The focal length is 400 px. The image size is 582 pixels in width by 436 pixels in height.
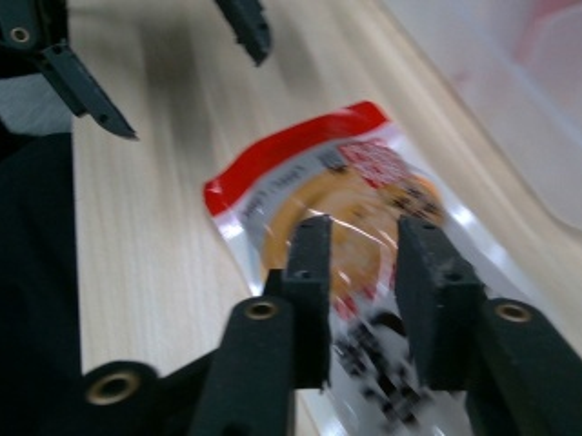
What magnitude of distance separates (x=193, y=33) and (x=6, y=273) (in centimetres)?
18.7

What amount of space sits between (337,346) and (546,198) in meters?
0.098

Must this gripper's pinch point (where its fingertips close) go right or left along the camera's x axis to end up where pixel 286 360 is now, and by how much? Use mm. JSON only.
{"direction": "left", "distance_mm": 19}

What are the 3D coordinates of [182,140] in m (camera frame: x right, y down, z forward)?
(-0.057, -0.042, 0.218)

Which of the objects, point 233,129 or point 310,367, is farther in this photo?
point 233,129

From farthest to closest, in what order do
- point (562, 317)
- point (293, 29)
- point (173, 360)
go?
1. point (293, 29)
2. point (173, 360)
3. point (562, 317)

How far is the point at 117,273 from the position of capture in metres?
0.184

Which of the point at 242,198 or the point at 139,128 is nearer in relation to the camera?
the point at 242,198

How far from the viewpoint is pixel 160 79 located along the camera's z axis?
0.249m

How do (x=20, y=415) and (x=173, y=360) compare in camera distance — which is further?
(x=20, y=415)

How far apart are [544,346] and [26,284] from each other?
26.9 cm

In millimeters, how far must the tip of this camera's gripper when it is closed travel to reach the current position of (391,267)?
30

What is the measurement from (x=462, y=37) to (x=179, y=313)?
0.159 metres

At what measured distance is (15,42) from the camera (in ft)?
0.493

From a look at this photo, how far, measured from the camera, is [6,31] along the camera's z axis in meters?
0.149

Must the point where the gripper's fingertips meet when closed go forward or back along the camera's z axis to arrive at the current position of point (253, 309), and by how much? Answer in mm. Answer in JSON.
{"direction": "back", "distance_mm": 40}

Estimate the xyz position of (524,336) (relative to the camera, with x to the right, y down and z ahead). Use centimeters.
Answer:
(3.7, 1.9, 5.9)

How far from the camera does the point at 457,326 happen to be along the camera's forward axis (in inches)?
2.78

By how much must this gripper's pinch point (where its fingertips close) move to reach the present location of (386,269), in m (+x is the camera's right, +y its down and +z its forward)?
(0.014, 0.011, 0.023)

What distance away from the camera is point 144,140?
0.224 m

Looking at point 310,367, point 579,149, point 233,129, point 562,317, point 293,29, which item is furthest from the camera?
point 293,29

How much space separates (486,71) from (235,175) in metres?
0.113

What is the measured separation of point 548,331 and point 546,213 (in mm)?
112

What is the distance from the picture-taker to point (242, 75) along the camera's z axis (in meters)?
0.235

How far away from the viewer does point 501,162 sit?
0.168 m

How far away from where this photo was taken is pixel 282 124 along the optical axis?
208 mm

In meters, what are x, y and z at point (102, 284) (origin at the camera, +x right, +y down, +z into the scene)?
(-0.083, 0.029, 0.183)
